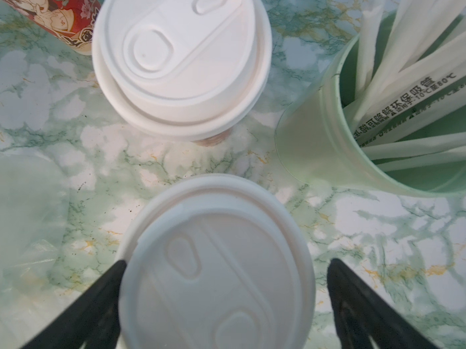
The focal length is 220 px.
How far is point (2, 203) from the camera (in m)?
0.255
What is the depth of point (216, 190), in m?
0.094
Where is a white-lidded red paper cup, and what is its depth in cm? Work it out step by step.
Position in the image: (215, 298)
Endpoints: (126, 261), (311, 261)
Apparent size = 311 - 126 = 185 px
Physical size ~ 7.4 cm
Depth = focal length * physical size / apparent size = 220 * 7.4 / 185 = 8.8 cm
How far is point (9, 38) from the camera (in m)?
0.281
